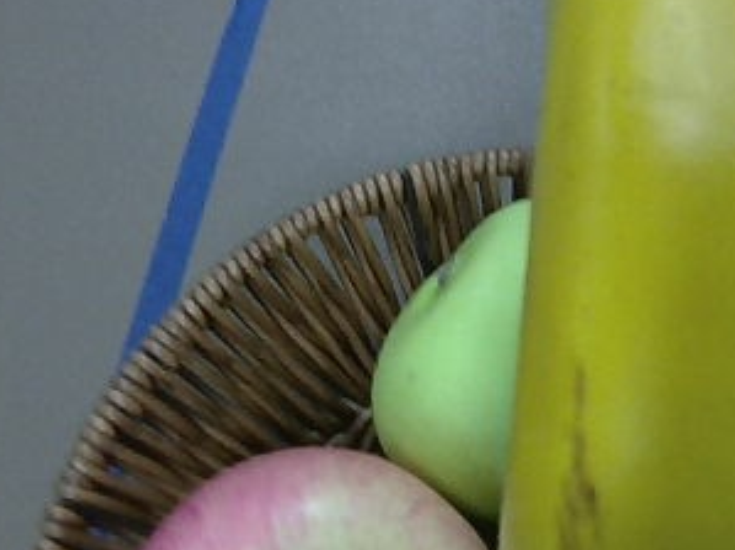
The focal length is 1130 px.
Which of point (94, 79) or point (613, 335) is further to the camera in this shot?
point (94, 79)

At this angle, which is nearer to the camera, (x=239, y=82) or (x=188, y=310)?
(x=188, y=310)

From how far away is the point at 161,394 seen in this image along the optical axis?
283mm

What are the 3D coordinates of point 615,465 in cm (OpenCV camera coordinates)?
(2.3, 1.8, 10.4)

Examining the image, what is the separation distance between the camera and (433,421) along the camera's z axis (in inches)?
9.55

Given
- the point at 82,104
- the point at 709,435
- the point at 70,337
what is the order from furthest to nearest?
the point at 82,104
the point at 70,337
the point at 709,435

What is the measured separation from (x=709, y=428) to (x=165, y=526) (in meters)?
0.166

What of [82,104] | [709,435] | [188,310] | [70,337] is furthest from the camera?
[82,104]

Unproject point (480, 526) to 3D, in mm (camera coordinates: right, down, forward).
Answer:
(24, 54, 242)

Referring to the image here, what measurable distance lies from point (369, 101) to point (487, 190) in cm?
11.0

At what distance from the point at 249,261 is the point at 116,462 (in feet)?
0.188

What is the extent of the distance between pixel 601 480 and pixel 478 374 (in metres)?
0.134

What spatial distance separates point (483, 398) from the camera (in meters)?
0.238

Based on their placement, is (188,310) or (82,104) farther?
(82,104)

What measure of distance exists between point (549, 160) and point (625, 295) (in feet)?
0.060

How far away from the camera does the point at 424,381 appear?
0.245m

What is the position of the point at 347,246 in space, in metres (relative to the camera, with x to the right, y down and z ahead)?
(-0.005, -0.007, 0.298)

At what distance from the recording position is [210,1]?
41.3 cm

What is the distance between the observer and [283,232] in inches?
11.60

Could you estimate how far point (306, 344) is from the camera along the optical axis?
0.975ft

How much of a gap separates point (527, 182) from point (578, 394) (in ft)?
0.606

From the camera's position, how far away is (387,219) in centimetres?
29.9

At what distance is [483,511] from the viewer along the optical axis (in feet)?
0.792
